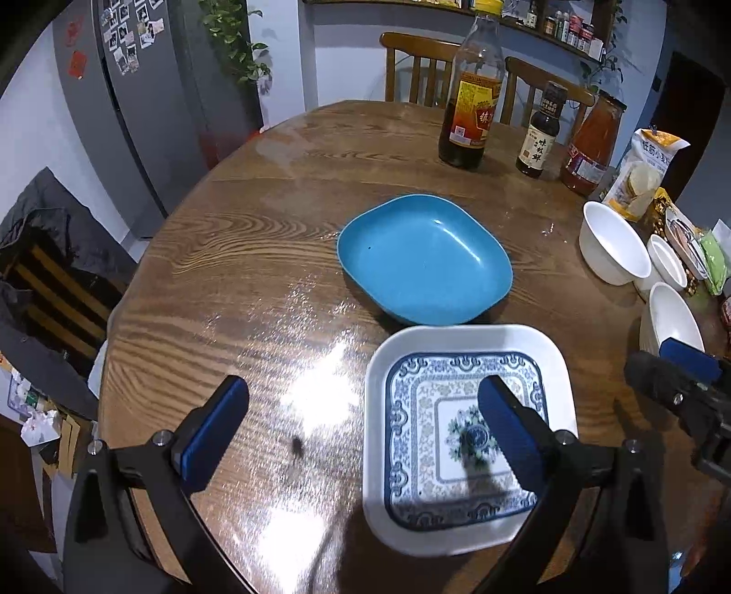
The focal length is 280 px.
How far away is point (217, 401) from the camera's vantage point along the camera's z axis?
0.275 feet

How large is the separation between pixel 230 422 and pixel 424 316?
0.516ft

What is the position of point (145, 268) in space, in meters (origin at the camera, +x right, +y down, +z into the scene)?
(-0.246, -0.034, 0.238)

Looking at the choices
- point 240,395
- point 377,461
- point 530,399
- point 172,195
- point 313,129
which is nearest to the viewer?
point 240,395

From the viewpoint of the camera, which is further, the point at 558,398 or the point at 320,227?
the point at 320,227

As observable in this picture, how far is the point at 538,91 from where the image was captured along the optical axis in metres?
0.783

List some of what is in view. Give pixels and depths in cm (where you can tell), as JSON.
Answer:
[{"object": "blue dish", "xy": [422, 257], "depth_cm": 24.2}, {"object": "fridge", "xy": [136, 92]}]

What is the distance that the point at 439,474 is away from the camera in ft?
0.474

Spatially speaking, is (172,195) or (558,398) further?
(172,195)

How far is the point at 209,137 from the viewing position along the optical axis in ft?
2.766

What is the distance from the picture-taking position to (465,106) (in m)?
0.258

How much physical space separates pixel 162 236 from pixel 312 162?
21.3cm

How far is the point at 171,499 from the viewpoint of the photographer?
41mm

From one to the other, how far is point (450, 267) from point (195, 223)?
0.924ft

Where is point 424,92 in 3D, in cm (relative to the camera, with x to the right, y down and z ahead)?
(24.7, -89.4, 95.4)

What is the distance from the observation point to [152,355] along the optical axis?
187 mm

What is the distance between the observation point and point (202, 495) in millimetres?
134

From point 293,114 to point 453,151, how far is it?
1.132 meters
